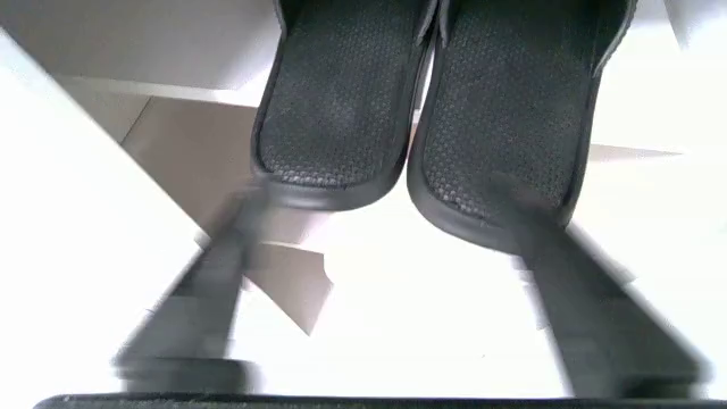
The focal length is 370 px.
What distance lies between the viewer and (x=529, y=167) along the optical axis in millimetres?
172

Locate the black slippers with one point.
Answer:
(354,102)
